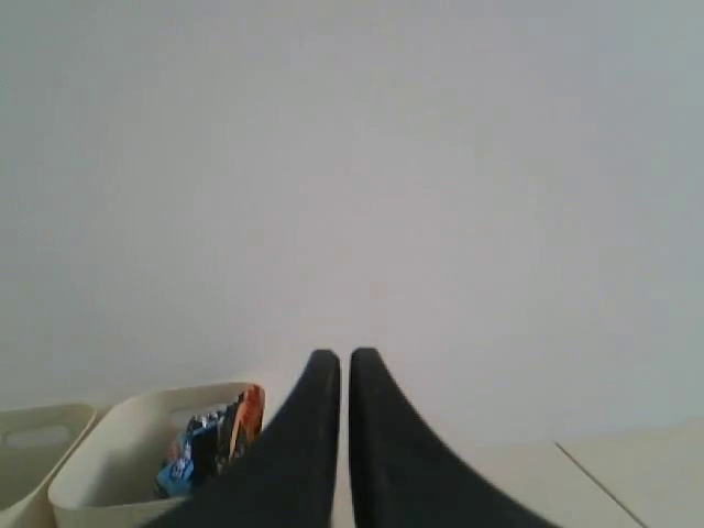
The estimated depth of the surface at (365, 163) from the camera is 64.2 centimeters.
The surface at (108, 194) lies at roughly 61.8 centimeters from the camera.
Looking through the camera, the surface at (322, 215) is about 64.8 centimeters away.
